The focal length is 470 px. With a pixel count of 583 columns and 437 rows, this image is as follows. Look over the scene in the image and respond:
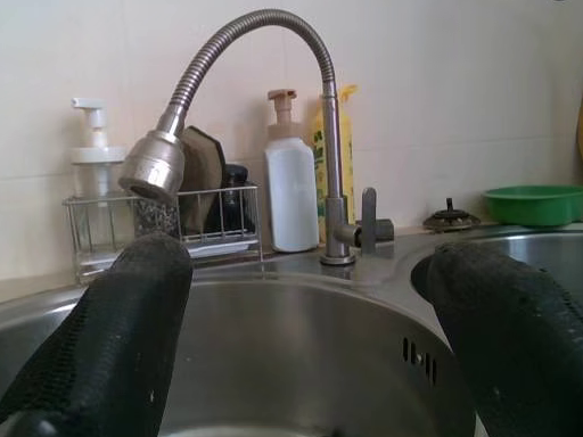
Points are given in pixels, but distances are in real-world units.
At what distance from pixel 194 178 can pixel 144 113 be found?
0.370 ft

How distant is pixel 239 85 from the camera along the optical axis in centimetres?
55.6

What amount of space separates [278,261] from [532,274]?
0.444 meters

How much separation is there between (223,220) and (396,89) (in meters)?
0.305

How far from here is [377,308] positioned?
0.393 metres

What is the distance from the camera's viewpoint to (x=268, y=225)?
54.3 cm

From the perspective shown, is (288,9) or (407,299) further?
(288,9)

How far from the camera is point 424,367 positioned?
343 mm

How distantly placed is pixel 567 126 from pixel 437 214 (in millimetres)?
303

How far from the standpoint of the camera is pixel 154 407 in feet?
0.247

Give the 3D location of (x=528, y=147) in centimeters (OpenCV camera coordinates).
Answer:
(37.7, -11.3, 73.9)

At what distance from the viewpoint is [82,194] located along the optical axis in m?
0.478

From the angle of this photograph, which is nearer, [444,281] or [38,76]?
[444,281]

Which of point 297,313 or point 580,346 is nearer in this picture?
point 580,346

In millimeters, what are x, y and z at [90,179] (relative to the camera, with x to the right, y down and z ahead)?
(-206, -40, 469)

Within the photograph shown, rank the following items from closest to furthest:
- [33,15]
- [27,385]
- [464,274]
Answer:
[27,385] → [464,274] → [33,15]

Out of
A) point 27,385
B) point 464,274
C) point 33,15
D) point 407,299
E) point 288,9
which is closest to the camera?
point 27,385

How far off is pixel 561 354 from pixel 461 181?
672mm

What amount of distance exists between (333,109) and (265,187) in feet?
0.400

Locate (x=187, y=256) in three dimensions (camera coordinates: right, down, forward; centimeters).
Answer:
(-2.2, 0.8, 9.7)

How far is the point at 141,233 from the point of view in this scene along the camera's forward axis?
0.493 metres

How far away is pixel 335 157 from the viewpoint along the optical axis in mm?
489

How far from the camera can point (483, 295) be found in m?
0.081
